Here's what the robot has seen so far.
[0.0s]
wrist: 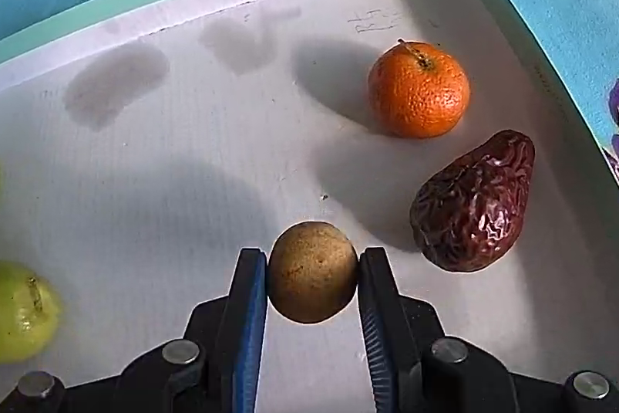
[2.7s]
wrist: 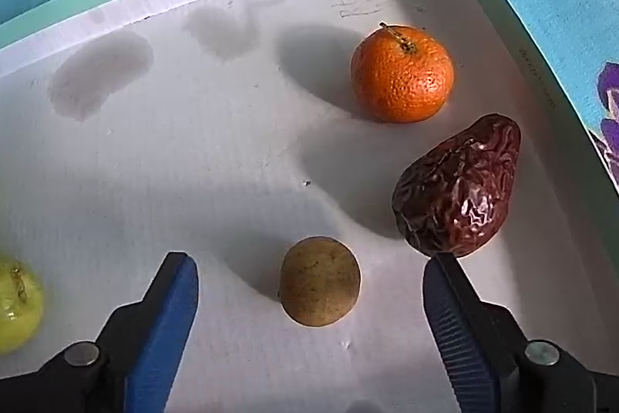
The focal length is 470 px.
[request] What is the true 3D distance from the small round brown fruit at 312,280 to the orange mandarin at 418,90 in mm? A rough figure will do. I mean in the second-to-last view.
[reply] Best guess: 77 millimetres.
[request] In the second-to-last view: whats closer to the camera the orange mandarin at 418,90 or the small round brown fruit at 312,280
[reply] Going with the small round brown fruit.
